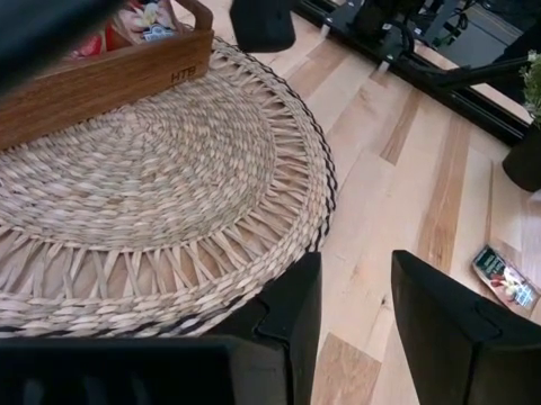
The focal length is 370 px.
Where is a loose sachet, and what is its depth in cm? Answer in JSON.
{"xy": [504, 276], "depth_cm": 37.4}
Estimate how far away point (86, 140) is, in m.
0.278
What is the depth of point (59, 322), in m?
0.201
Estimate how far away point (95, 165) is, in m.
0.268
